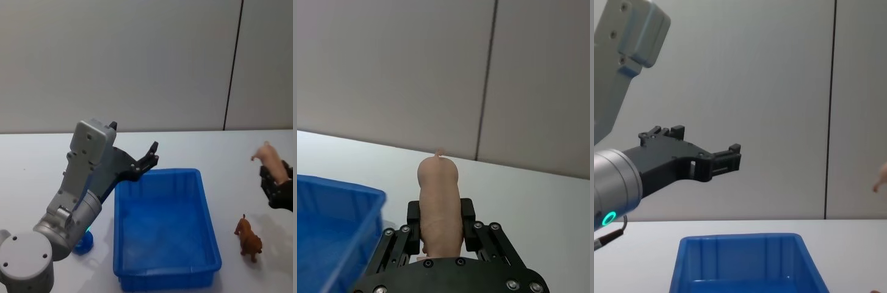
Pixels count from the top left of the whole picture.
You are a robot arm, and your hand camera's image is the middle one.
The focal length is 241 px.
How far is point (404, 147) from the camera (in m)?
0.596
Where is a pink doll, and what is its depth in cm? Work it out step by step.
Pixel: (438, 202)
Endpoints: (419, 205), (460, 202)
Span in pixels = √((460 - 419)² + (205 - 202)²) = 41 px
Real span ≈ 2.7 cm
Depth = focal length × real span / span in pixels = 241 × 2.7 / 41 = 15.9 cm
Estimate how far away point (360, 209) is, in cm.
36.4
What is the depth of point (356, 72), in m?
0.537
